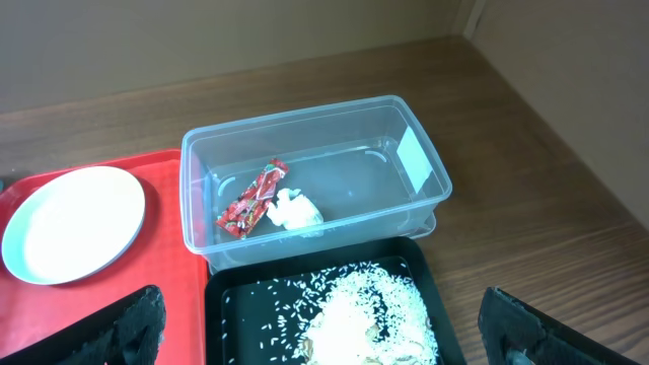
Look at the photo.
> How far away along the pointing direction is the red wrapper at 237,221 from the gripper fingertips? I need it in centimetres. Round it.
32
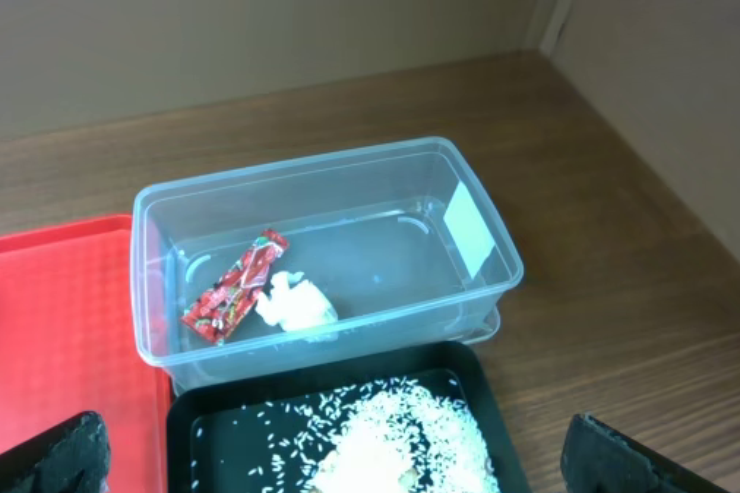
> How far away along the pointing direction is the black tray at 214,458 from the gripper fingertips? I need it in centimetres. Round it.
22
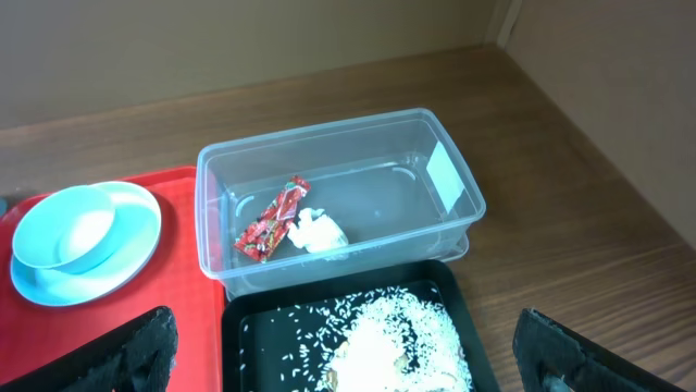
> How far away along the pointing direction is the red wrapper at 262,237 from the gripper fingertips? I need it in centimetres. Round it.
32
